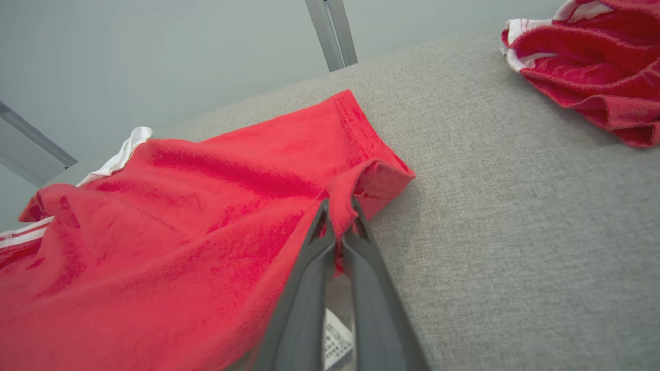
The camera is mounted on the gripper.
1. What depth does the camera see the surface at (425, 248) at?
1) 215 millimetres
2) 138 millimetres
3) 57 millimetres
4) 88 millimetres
2
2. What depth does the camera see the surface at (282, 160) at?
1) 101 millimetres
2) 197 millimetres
2
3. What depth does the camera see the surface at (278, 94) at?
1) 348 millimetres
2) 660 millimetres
1
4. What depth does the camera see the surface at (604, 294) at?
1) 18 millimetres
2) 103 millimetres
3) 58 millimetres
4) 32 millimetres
2
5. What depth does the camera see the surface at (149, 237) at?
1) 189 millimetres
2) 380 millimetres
1
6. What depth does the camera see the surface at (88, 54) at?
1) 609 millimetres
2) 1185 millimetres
1
